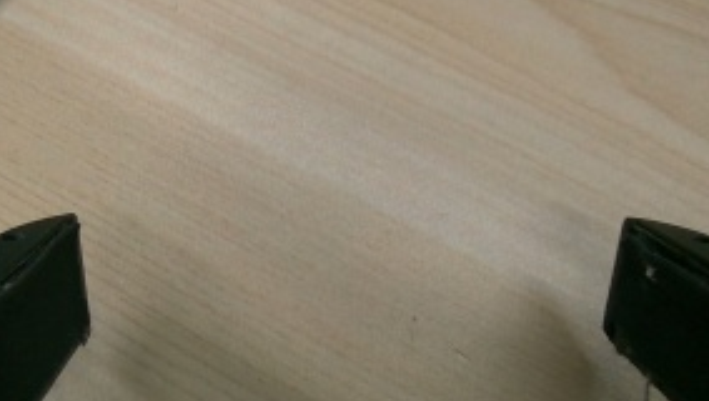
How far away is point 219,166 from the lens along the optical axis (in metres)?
0.120

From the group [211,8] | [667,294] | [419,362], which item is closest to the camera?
[667,294]

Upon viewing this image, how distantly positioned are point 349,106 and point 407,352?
56 millimetres

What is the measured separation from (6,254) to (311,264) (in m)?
0.060

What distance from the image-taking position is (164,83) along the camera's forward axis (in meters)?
0.126

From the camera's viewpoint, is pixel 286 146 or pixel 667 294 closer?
pixel 667 294

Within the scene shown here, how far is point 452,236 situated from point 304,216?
0.104ft

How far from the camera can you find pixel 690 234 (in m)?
0.083

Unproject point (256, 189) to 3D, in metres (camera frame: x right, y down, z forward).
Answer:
(-0.022, -0.002, 0.119)

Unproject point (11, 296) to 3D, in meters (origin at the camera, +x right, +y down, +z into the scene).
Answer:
(-0.042, 0.012, 0.062)

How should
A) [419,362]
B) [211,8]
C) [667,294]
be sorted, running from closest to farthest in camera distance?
1. [667,294]
2. [419,362]
3. [211,8]

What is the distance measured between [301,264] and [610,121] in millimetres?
78

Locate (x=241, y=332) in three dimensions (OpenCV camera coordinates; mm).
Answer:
(-23, 26, 108)

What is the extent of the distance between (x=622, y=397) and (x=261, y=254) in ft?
0.248

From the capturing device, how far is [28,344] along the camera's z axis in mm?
66

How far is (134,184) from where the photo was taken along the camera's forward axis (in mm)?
117

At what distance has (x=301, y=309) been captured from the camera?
11.0cm

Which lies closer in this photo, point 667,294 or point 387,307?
point 667,294

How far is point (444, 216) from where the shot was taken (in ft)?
0.393

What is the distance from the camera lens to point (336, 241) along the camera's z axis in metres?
0.116

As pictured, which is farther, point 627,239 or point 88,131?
point 88,131

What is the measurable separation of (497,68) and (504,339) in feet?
0.206

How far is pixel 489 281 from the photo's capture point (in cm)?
11.5
